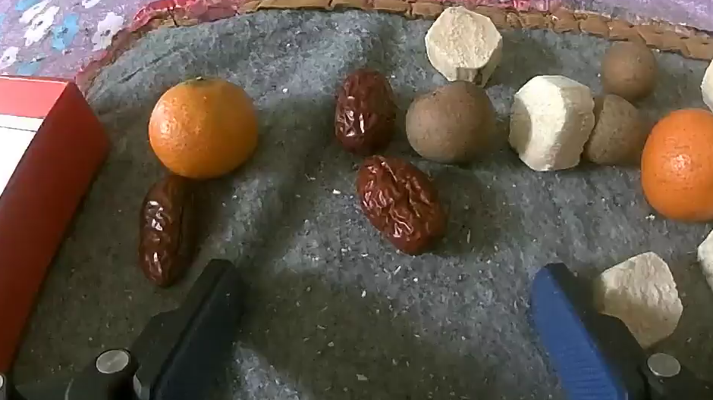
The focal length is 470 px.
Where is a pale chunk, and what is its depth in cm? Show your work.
Location: (553, 107)
Endpoints: (552, 76), (552, 170)
Size in pixels = 170 - 76 = 94 px
True size ≈ 2.7 cm
Depth = focal length · true size / size in pixels = 470 · 2.7 / 94 = 13.5 cm
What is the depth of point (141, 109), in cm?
15.3
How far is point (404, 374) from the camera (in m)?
0.103
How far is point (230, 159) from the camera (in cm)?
12.7
